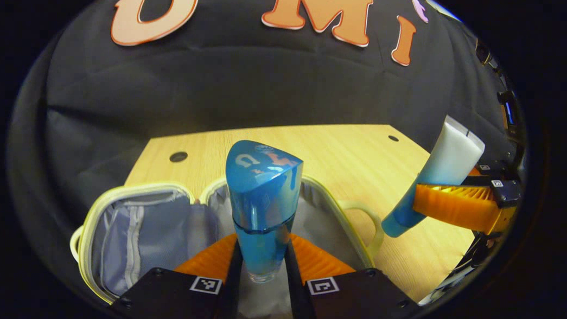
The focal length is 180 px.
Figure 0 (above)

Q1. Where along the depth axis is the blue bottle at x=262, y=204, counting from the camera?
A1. Around 7.6 centimeters

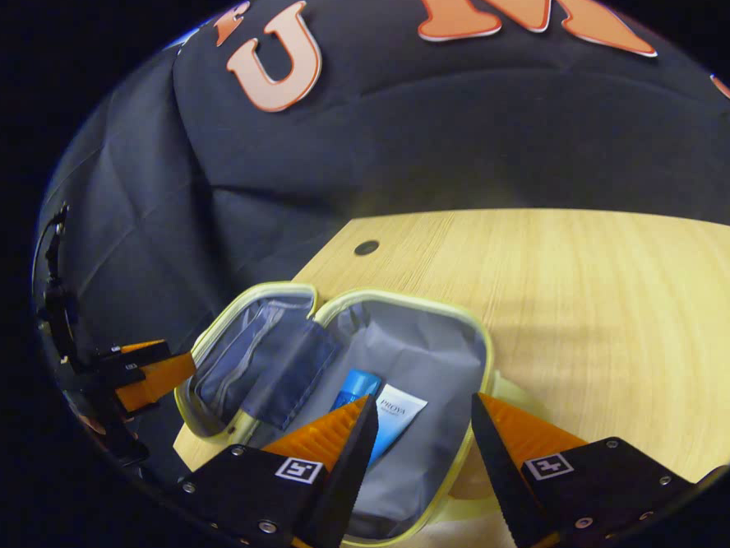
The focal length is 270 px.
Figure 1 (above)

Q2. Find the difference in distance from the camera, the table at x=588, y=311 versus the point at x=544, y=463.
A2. Around 17.7 centimeters

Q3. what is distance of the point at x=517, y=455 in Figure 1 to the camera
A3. Around 6.4 centimeters

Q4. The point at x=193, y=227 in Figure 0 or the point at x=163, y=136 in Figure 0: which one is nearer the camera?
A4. The point at x=193, y=227 in Figure 0

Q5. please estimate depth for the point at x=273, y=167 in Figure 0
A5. Around 7.6 centimeters

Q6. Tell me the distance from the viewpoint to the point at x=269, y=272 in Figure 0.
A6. Around 12.5 centimeters

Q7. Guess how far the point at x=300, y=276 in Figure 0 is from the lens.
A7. Around 7.8 centimeters

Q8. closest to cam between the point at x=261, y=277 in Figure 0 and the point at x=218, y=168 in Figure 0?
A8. The point at x=261, y=277 in Figure 0

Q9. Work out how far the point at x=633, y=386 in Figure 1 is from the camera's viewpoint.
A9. Around 13.1 centimeters

